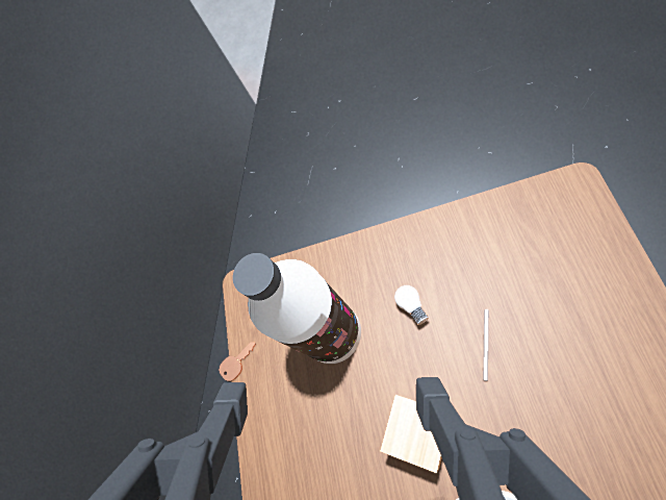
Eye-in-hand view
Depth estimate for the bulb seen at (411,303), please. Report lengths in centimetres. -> 42.7 centimetres
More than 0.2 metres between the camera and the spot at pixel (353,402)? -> yes
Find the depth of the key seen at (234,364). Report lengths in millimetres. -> 473 millimetres
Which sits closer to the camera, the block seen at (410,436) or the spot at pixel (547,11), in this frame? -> the block seen at (410,436)
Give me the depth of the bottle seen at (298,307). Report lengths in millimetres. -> 313 millimetres
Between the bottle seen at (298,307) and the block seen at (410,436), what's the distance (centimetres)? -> 15.2 centimetres
